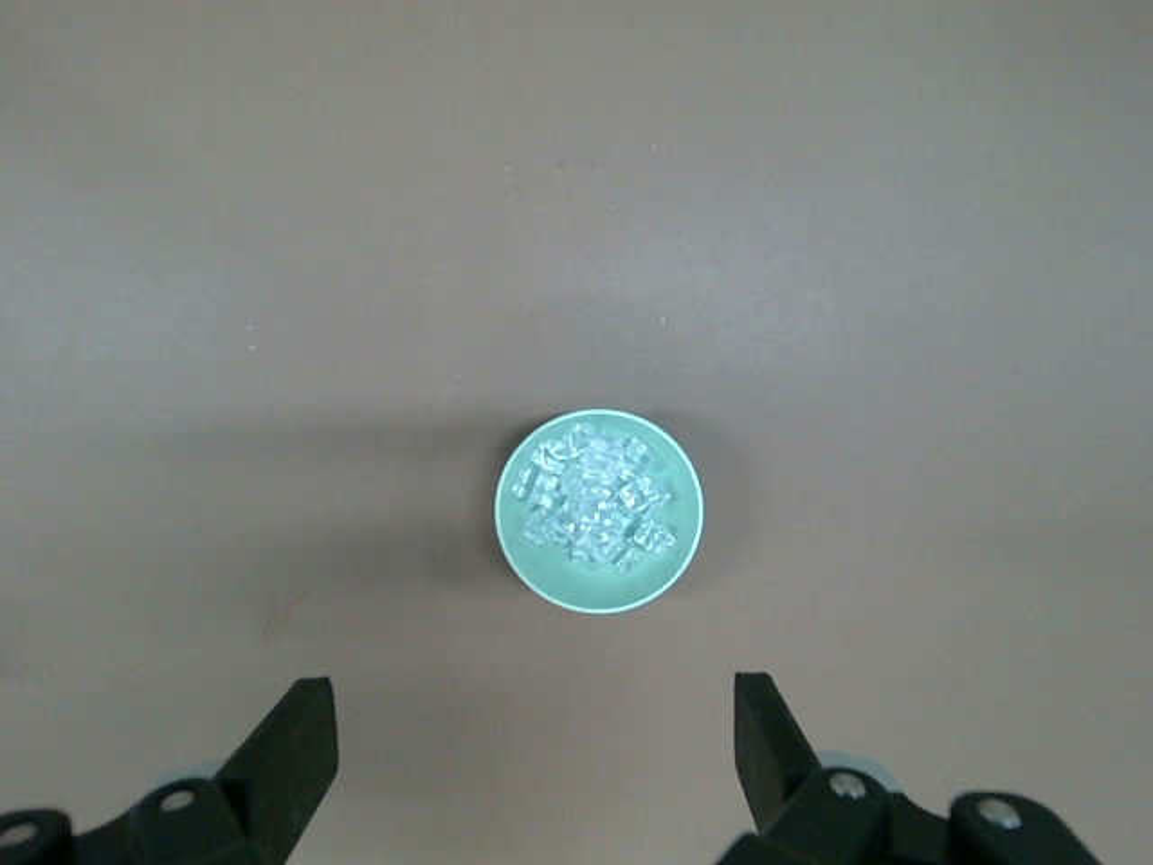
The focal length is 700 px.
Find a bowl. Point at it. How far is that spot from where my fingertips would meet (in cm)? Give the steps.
Where the fingertips would meet: at (534, 689), depth ≈ 16.4 cm
Bowl: at (579, 586), depth ≈ 47.8 cm
Ahead = object depth − fingertip depth = 47.8 − 16.4 = 31.4 cm
Right of the fingertips ≈ 1.0 cm
Down from the fingertips ≈ 4.4 cm
Total distance = √(ahead² + right² + down²) = √(31.4² + 1.0² + 4.4²) = 31.7 cm
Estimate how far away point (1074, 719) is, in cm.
51.2
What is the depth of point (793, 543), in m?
0.502
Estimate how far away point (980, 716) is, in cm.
51.3
